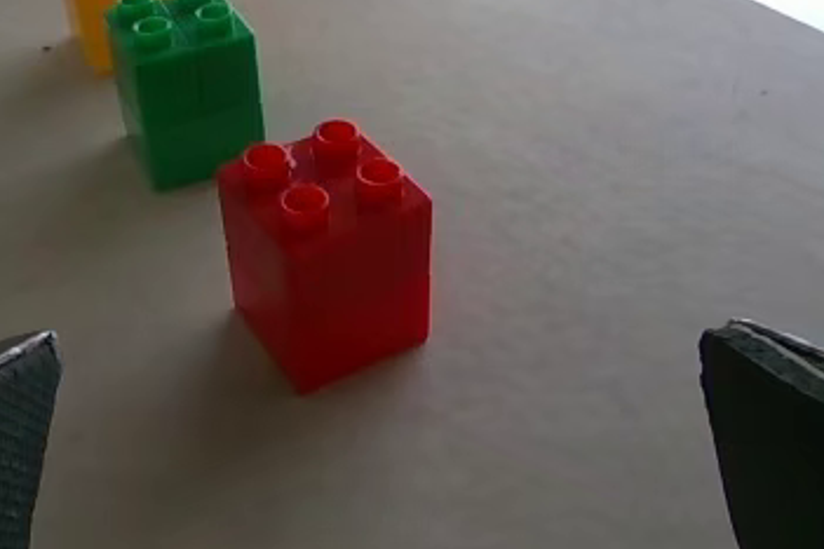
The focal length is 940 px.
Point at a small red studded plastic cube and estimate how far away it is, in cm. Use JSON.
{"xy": [327, 219], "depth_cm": 16.5}
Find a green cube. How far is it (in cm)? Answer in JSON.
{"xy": [181, 48], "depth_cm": 21.9}
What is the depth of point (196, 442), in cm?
17.4
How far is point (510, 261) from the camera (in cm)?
20.7
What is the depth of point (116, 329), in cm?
19.8
